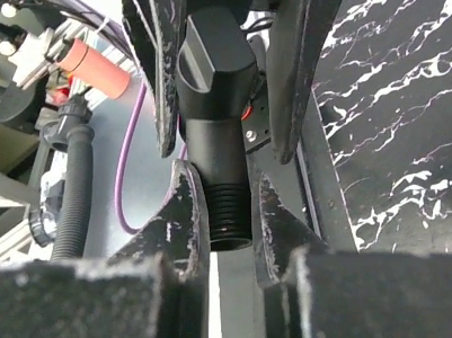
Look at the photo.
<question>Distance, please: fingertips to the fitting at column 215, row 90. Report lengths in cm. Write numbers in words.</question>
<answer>four centimetres</answer>
